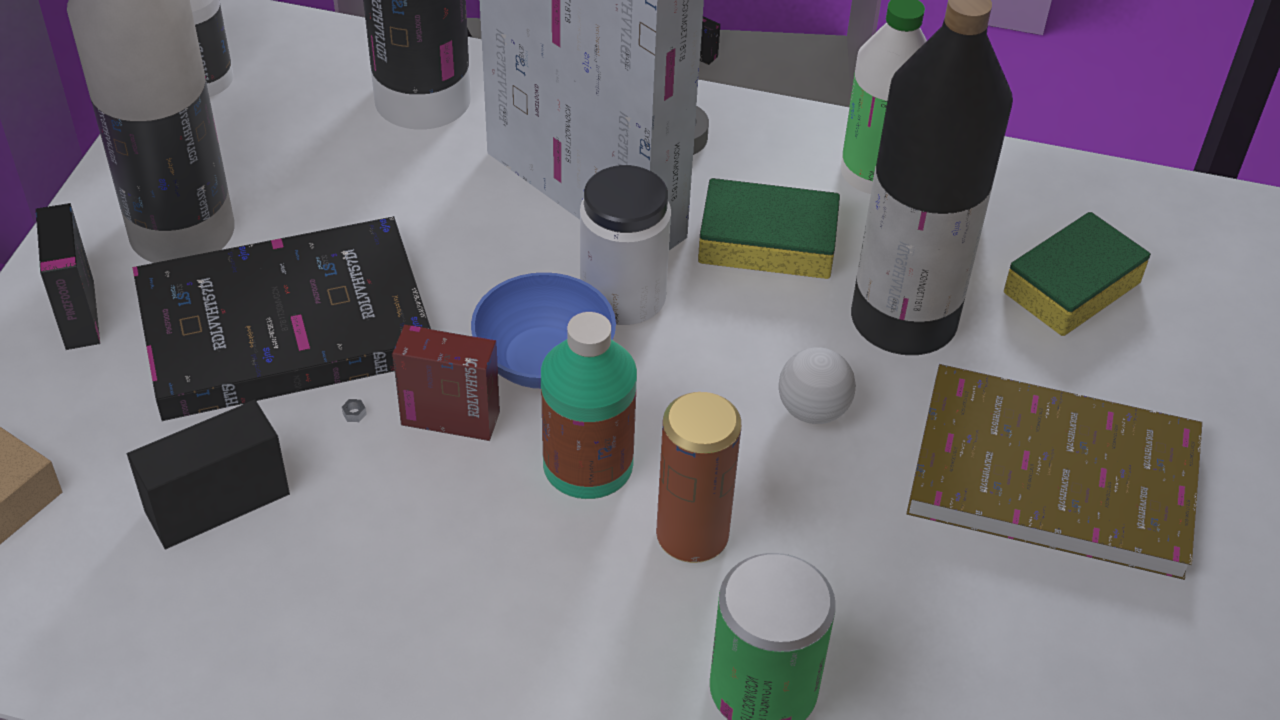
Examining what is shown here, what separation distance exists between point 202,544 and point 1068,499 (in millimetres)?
629

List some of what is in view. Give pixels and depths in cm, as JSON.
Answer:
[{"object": "box", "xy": [447, 382], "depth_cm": 125.6}, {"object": "can", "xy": [697, 476], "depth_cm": 114.9}]

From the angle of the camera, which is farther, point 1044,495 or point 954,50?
point 1044,495

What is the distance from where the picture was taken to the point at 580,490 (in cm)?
125.7

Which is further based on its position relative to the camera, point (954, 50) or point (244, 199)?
point (244, 199)

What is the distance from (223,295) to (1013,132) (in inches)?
77.03

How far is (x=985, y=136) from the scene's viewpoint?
1.206 meters

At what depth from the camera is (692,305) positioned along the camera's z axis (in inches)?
55.11

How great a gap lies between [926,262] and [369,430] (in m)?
0.441

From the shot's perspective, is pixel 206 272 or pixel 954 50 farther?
pixel 206 272

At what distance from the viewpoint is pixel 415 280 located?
55.50 inches

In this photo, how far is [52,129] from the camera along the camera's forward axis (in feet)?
8.599

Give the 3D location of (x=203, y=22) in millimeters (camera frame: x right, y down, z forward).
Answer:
(-383, -296, 1501)

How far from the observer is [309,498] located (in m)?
1.258

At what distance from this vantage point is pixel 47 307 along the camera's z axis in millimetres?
1378

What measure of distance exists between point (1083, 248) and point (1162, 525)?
27.1 centimetres

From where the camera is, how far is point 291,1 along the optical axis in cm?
320.3

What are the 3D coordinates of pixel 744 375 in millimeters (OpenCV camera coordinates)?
(82, 12, 1350)
